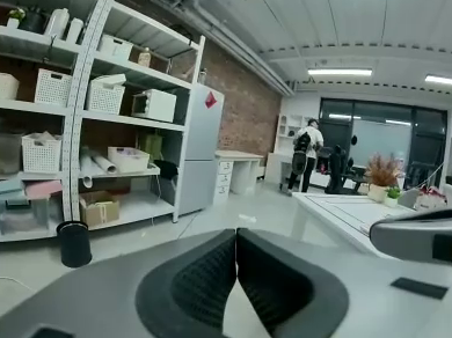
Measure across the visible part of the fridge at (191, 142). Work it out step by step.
Physical span ≈ 144.3 cm
Edges: (184, 213), (197, 84)
Span in pixels = √((197 - 184)² + (213 - 84)²) = 130 px
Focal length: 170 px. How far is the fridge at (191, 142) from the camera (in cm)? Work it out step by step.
Distance = focal length × physical span / span in pixels = 170 × 144.3 / 130 = 188.7 cm
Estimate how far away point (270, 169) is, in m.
4.512
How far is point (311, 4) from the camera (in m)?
1.802
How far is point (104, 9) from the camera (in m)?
0.903
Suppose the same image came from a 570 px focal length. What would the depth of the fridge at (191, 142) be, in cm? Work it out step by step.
Distance = focal length × physical span / span in pixels = 570 × 144.3 / 130 = 632.7 cm
